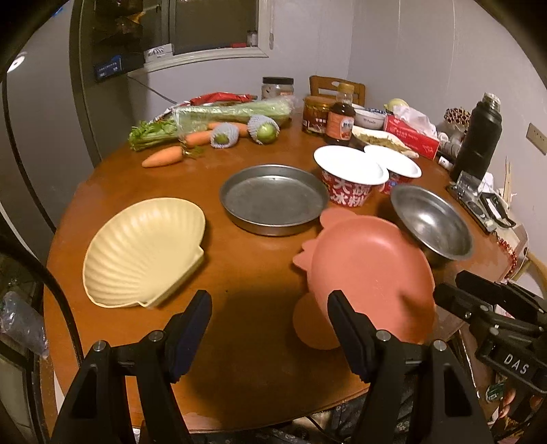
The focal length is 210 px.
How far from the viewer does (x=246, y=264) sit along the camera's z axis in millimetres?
206

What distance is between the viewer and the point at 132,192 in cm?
28.8

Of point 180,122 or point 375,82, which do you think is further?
point 375,82

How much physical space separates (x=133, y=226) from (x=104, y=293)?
0.297ft

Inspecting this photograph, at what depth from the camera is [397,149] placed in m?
0.43

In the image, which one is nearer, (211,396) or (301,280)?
(211,396)

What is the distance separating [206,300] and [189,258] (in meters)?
0.10

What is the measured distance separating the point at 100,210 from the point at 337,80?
4.732ft

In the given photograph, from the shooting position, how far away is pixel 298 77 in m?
1.13

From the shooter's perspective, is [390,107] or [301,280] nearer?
[301,280]

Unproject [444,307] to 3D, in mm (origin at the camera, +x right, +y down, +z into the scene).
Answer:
(133, 53, 114)

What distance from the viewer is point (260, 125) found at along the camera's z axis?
0.37 meters

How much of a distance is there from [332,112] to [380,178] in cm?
23.8

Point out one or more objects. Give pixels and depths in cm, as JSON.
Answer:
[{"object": "sauce bottle", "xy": [340, 120], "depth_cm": 37.9}, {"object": "pink fish-shaped plate", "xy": [369, 270], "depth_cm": 19.7}, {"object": "steel bowl", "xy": [431, 220], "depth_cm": 25.5}, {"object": "cream shell-shaped plate", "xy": [145, 251], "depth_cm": 20.1}, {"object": "flat steel plate", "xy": [274, 198], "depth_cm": 27.8}]

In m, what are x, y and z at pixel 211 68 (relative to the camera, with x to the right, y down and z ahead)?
(-0.375, -1.069, 0.954)

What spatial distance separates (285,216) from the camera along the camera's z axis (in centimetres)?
25.4

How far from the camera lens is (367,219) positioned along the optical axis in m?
0.22

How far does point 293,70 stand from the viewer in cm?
108.9
